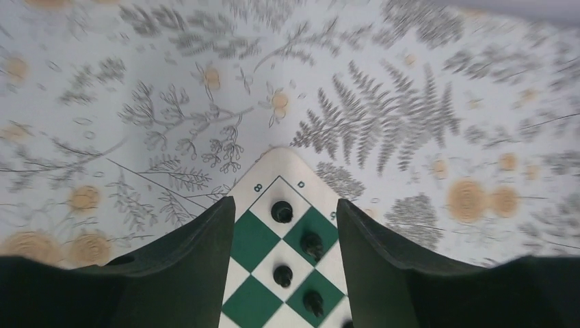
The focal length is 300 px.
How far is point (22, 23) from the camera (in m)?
0.21
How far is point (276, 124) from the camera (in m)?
0.24
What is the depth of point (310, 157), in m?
0.25
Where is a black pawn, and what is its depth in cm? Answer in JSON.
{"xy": [280, 212], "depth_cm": 23.3}
